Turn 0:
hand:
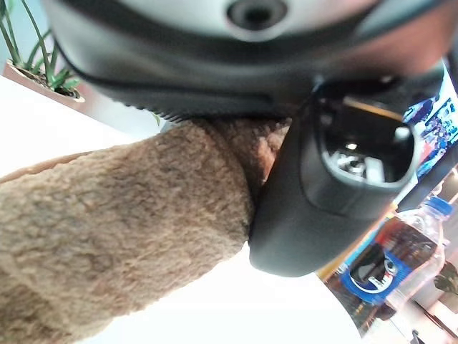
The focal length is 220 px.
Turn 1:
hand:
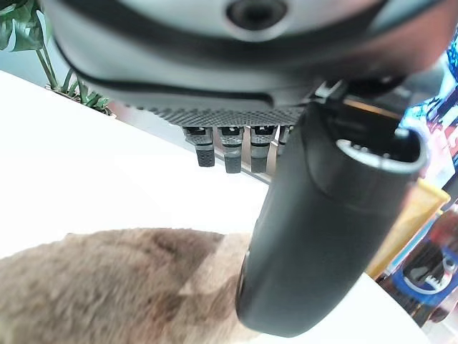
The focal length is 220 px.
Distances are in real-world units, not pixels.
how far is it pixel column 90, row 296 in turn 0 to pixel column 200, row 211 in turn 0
roughly 2.0 inches

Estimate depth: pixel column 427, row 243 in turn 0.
11.2 inches.

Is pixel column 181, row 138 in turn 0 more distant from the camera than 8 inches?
no

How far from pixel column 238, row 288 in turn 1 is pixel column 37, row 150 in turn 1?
Straight line: 6.9 inches.

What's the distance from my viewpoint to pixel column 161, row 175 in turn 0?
It's 3.2 inches away.

